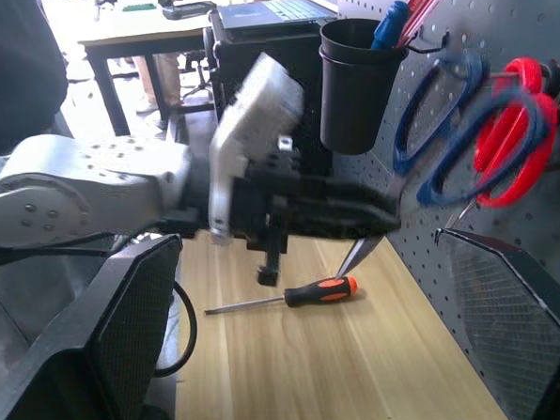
Please tell me the depth of the orange-and-black screwdriver as seen from the camera. I need it in inches. Return JSON.
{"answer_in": 16.8}
Find which of pixel (504, 15) and pixel (249, 410) lies farther from the camera. Return JSON.
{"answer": "pixel (249, 410)"}
Distance of pixel (549, 176) from the lens? I need it in inches. Return JSON.
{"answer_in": 9.7}
